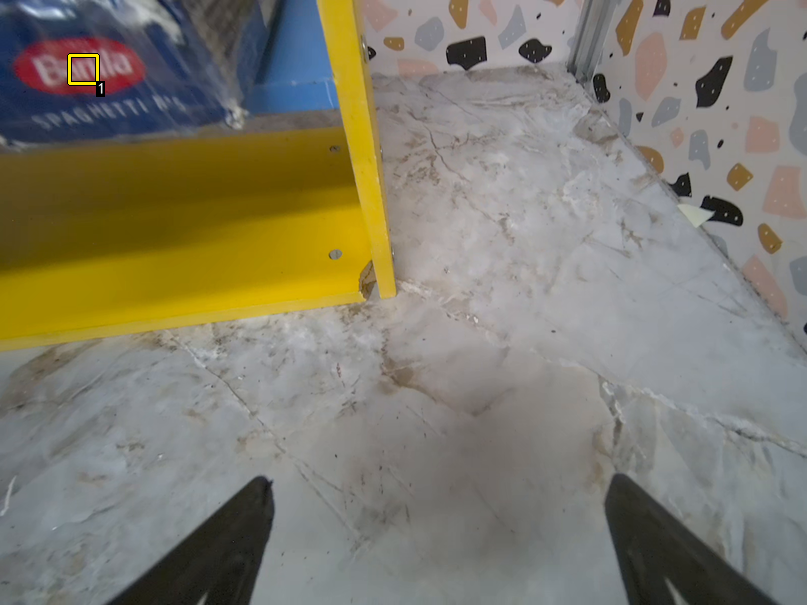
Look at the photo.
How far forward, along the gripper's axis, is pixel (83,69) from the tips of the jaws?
In the pointing direction, the distance still to close between the jaws and pixel (83,69) is 0.041 metres.

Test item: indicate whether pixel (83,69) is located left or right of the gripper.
To reach pixel (83,69), the hand has to go left.

